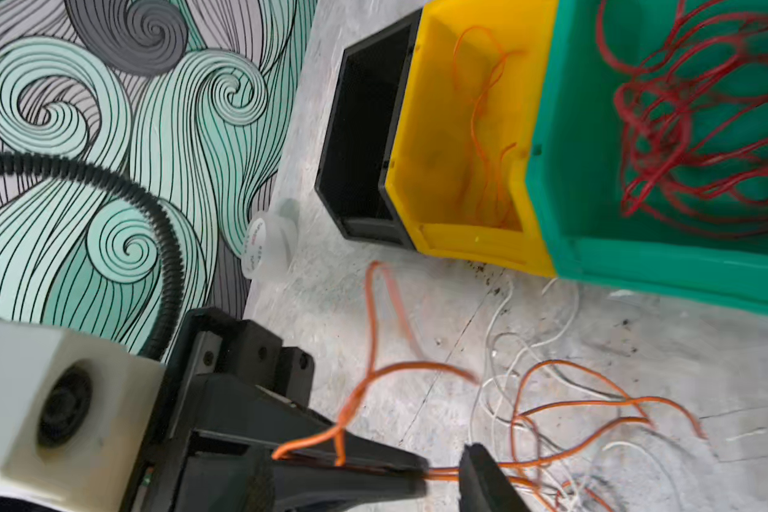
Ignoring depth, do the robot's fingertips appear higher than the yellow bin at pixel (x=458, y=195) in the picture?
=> No
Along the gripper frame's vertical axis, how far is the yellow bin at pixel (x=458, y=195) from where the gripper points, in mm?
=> Down 46 millimeters
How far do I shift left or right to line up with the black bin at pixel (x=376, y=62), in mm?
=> Right 19 millimeters
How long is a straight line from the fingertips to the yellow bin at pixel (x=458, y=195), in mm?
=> 279 millimeters
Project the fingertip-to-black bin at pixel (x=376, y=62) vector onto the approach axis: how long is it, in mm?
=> 380 millimeters
